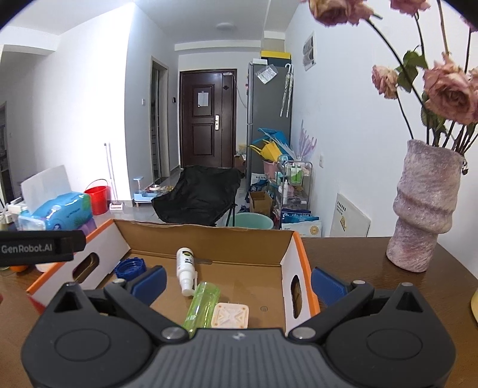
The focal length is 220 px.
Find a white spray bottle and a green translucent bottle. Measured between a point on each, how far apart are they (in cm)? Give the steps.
White spray bottle: at (185, 270), depth ≈ 31.0 cm
Green translucent bottle: at (202, 307), depth ≈ 24.1 cm
Gap in the image plane ≈ 4.4 cm
Depth gap = 31.0 - 24.1 = 6.9 cm
Straight-line distance = sqrt(gap in the image plane^2 + depth gap^2) = sqrt(4.4^2 + 6.9^2) = 8.2 cm
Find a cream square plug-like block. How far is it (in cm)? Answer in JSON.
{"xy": [230, 315], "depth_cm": 22.7}
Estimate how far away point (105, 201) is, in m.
2.41
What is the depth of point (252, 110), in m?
2.58
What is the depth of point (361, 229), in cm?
99.3
